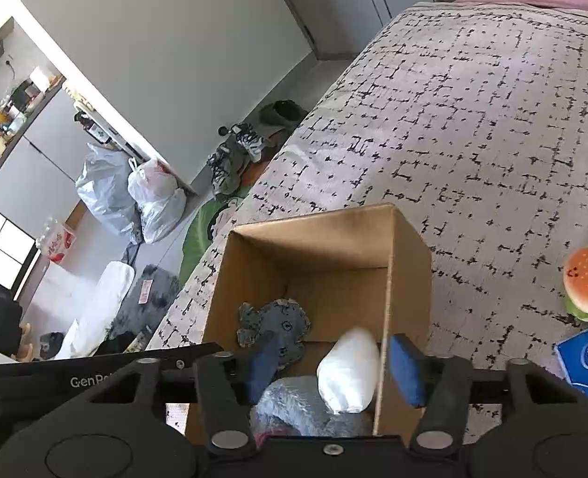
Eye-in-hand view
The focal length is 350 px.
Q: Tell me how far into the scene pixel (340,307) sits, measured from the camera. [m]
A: 0.312 meters
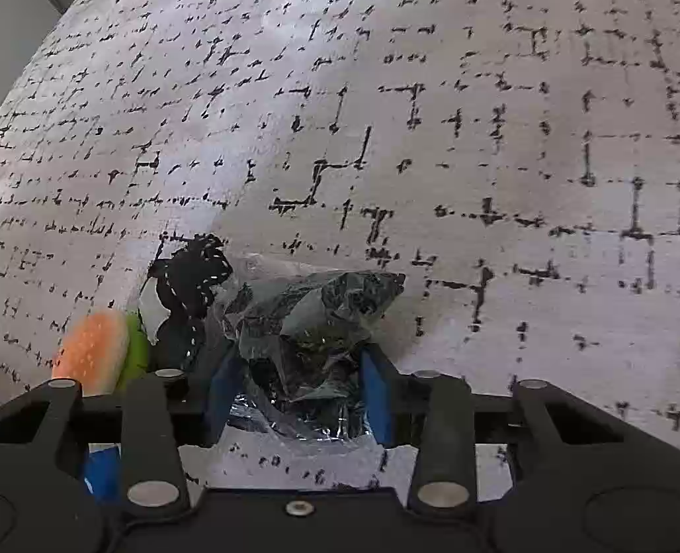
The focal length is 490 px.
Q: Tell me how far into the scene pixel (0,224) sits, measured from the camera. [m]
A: 0.351 meters
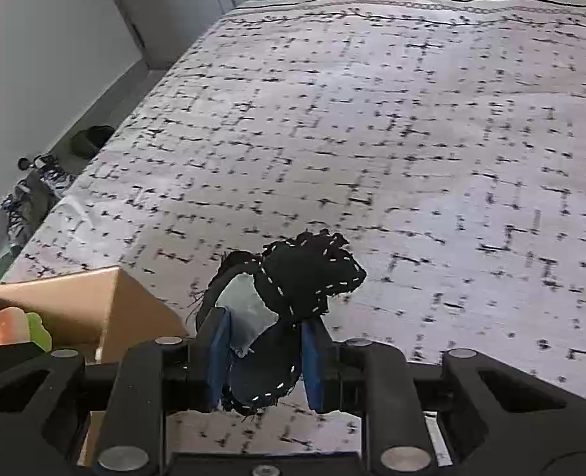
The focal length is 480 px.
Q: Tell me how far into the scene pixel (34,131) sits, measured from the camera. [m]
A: 1.392 meters
